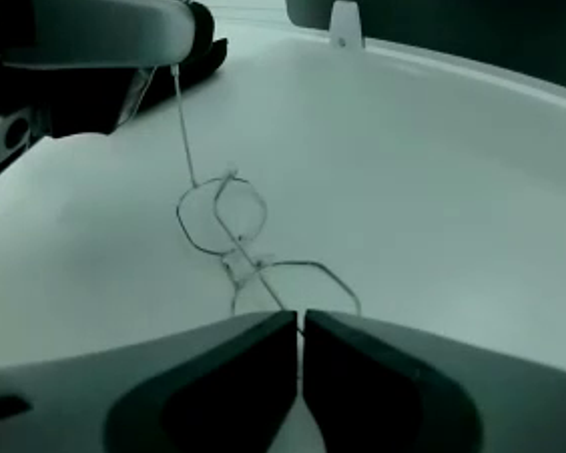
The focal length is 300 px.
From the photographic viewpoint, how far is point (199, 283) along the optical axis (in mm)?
146

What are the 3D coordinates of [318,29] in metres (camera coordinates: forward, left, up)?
(0.321, -0.042, 0.243)

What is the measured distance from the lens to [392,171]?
17.1cm

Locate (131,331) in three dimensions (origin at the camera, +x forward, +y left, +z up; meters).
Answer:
(0.135, 0.070, -0.050)

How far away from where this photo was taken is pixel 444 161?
0.168 metres

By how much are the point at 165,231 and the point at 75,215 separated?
0.266ft

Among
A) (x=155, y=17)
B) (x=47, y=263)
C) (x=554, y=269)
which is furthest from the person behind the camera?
(x=47, y=263)

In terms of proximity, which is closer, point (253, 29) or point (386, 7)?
point (386, 7)

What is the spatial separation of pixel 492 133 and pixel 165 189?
0.752ft

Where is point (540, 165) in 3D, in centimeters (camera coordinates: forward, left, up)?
(15.0, -16.2, 3.2)

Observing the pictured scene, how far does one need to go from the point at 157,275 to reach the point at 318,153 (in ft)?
0.396

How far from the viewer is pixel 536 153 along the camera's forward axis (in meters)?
0.157

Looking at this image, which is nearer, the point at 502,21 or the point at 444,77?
the point at 502,21

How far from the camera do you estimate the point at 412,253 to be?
13.6cm

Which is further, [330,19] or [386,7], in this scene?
[330,19]

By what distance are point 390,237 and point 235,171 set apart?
0.347 feet

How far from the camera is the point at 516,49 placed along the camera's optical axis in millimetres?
182

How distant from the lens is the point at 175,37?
8.1 centimetres

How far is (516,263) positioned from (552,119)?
5.89 inches

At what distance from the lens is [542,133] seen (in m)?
0.166

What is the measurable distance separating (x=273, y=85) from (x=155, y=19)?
0.684 feet

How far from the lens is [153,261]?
0.520 feet

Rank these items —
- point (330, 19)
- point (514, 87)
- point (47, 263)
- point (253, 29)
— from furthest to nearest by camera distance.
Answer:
point (253, 29)
point (330, 19)
point (514, 87)
point (47, 263)
